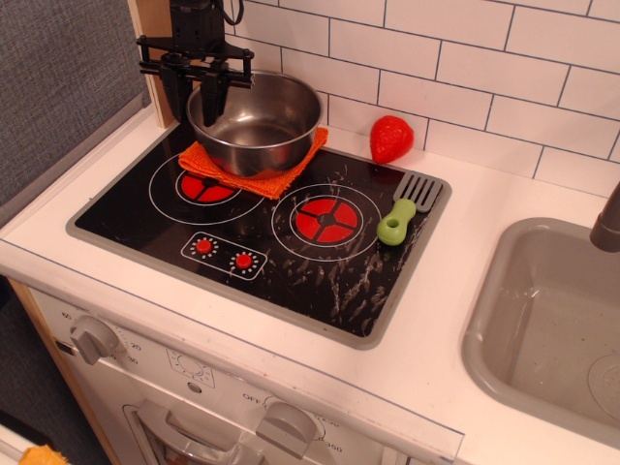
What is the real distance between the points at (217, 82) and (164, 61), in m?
0.052
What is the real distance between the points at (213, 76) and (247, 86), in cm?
2.9
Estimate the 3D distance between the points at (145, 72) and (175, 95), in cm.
3.5
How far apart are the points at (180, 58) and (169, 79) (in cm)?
2.4
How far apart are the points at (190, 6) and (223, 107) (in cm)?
9.5
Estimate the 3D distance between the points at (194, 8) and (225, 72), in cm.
5.8
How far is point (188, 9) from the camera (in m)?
0.464
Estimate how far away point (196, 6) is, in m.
0.461
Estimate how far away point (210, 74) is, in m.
0.489
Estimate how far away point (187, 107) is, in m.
0.533
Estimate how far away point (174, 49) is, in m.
0.487
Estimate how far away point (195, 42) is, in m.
0.478
